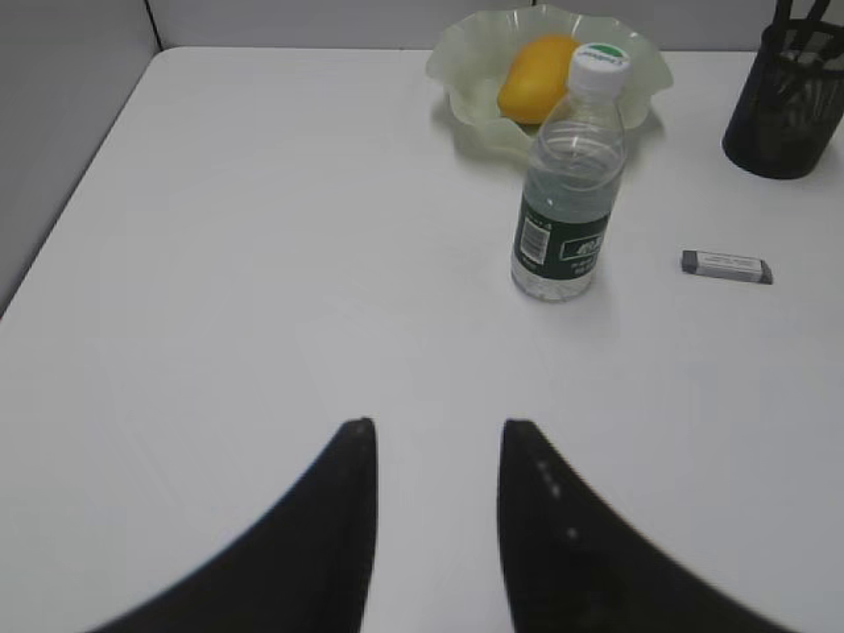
The hand-frame displacement from the fingertips to the bottle at (572, 178) is 8.4 cm to the right, 0.2 cm up and 28.2 cm forward.
